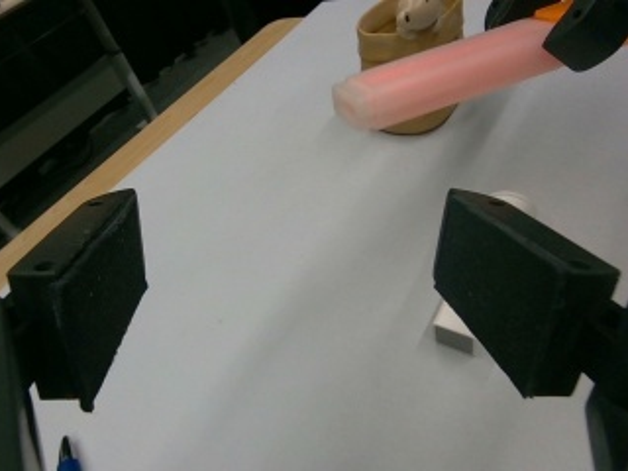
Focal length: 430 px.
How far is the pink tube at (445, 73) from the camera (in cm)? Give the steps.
Physical span ≈ 2.0 cm
Endpoints: (437, 48), (455, 102)
Span in pixels = √((455 - 437)² + (102 - 48)²) = 57 px
Distance from the camera = focal length · physical span / span in pixels = 430 · 2.0 / 57 = 15.1 cm
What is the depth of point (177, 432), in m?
0.23
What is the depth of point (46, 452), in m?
0.24
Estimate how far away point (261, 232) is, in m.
0.31
